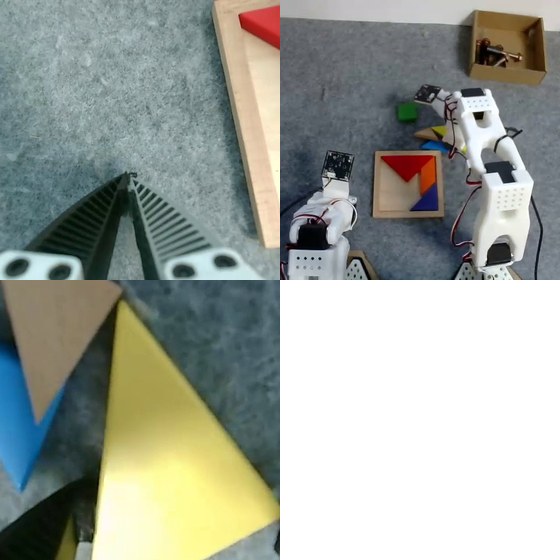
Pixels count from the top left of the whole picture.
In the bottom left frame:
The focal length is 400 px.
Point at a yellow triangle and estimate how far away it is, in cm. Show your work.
Pixel: (164, 488)
Opposite edges: (101, 460), (261, 477)
Size in pixels = √((261 − 101)² + (477 − 460)²) = 161 px
True size ≈ 4.2 cm
Distance from the camera = focal length × true size / size in pixels = 400 × 4.2 / 161 = 10.4 cm
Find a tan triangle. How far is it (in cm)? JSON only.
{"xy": [49, 302], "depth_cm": 8.4}
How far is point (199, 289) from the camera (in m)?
0.092
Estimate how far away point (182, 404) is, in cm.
9.6
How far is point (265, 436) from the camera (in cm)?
10.7
